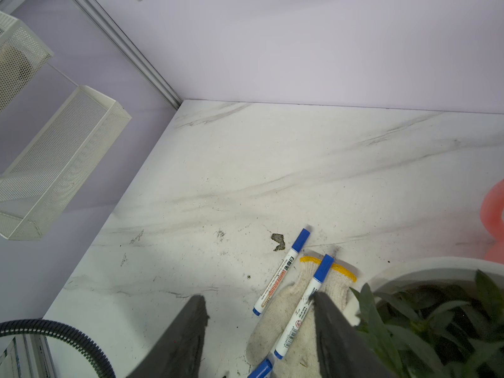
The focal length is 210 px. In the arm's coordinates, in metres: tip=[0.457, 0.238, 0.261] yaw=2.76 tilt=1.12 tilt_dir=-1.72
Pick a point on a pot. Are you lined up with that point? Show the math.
Pot: pixel (449, 266)
Going straight down, the gripper lands at: (334, 324)
Error right in the picture: about 0.100 m
Error up in the picture: about 0.023 m
Picture right, in the arm's axes = (cos(yaw), sin(yaw)) = (cos(2.76), sin(2.76)) = (-0.928, 0.372)
Picture up, in the arm's axes = (-sin(yaw), cos(yaw)) = (-0.372, -0.928)
Move = error right * picture right + error up * picture up = 0.100 * (-0.928, 0.372) + 0.023 * (-0.372, -0.928) = (-0.101, 0.016) m
Target = tip + move = (0.457, 0.238) + (-0.101, 0.016) = (0.356, 0.254) m
Length of the move = sqrt((-0.101)^2 + 0.016^2) = 0.102 m
Lined up (within 0.02 m)? 0.102 >= 0.02, so no
